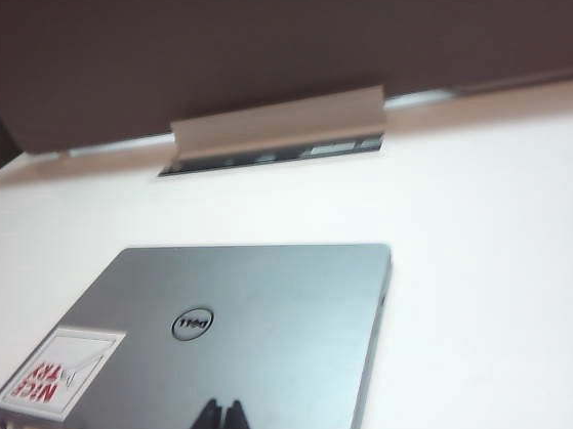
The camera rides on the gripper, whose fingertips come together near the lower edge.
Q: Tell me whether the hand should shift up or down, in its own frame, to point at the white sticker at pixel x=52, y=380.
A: It's down in the gripper's frame.
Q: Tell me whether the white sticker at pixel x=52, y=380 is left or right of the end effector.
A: That's left.
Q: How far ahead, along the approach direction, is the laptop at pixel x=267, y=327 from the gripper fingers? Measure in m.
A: About 0.231 m along the axis.
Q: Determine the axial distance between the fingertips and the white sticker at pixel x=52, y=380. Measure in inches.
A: 8.7 in along the approach axis.
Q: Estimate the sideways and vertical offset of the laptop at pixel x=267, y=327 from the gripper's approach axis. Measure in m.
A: Move 0.002 m to the right and 0.186 m down.
